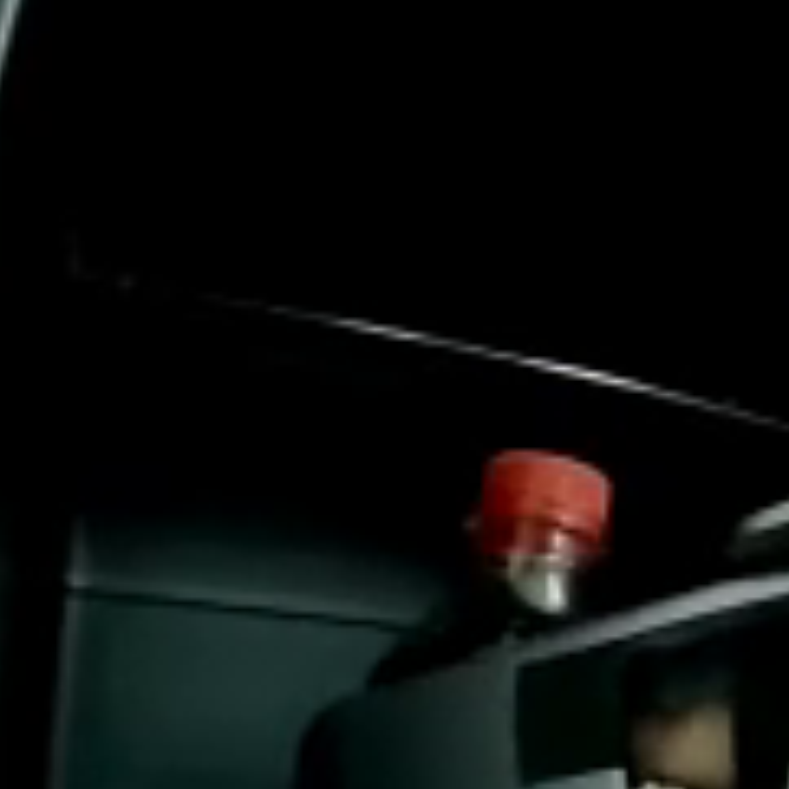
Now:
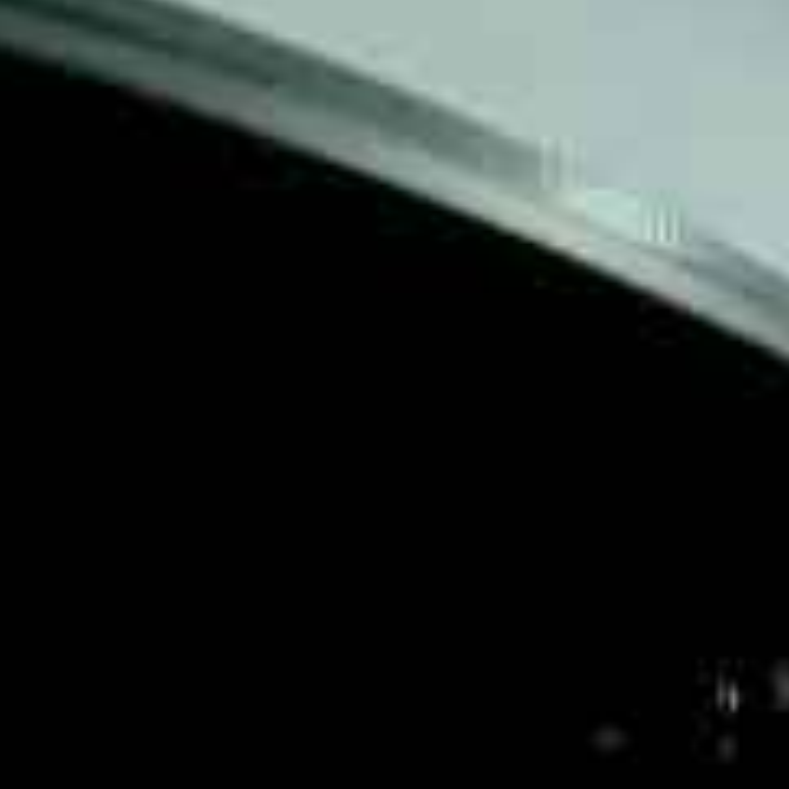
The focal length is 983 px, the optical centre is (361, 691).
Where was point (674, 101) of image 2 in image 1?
out of view
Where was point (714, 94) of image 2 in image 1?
out of view
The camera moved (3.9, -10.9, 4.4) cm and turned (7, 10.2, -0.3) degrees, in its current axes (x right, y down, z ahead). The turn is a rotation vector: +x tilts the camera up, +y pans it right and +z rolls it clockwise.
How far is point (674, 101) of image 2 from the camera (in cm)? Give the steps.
In image 1: out of view, so can't triangulate
Estimated depth ≈ 95.6 cm
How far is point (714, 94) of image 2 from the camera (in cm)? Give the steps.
In image 1: out of view, so can't triangulate
Estimated depth ≈ 101.1 cm
